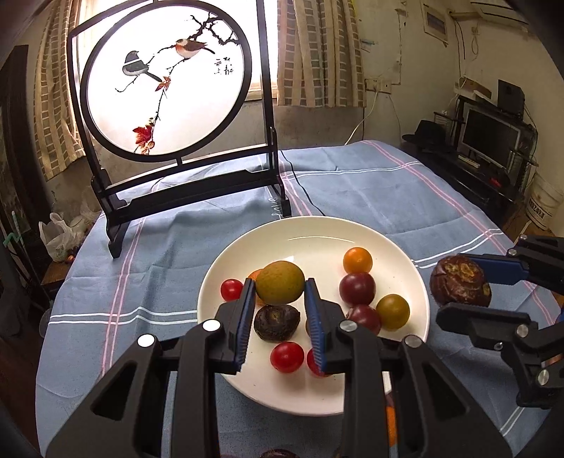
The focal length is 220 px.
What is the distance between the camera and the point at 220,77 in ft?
0.918

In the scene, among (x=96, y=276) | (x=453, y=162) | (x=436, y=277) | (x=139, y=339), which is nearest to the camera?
(x=139, y=339)

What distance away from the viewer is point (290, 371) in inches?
6.49

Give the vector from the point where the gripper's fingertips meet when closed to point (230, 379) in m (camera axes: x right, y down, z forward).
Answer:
(-0.040, 0.088, 0.017)

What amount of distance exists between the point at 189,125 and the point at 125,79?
0.489 feet

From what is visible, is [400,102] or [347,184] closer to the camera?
[347,184]

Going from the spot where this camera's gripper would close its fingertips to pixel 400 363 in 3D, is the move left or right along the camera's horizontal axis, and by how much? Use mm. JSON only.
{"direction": "right", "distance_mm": 45}

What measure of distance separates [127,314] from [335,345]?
280mm

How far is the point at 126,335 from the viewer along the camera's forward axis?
20.0cm

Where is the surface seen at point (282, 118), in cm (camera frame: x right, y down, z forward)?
(1.8, -55.9, 97.0)

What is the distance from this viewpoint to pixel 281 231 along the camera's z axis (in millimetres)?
304

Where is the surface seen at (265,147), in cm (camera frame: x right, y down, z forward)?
(-2.5, -15.1, 36.9)

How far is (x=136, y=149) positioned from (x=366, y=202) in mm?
433

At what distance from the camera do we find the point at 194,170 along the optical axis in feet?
1.740

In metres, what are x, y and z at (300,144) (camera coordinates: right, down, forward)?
(0.113, -0.456, 1.070)

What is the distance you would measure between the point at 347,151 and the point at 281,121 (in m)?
0.522

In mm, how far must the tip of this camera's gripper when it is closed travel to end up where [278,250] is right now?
164

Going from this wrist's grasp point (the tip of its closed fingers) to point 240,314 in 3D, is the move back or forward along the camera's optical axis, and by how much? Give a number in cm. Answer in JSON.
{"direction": "back", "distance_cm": 4.3}

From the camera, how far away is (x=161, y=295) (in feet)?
0.832

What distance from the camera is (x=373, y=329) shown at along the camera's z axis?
0.175m

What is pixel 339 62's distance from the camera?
69.5 cm

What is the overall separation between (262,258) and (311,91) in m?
0.780

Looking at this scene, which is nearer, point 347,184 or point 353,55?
point 347,184

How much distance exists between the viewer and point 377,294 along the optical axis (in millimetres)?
233

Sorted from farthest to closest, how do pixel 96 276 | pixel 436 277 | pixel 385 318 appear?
pixel 96 276 → pixel 385 318 → pixel 436 277

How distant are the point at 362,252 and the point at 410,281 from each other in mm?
72

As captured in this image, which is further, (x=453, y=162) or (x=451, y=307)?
(x=453, y=162)
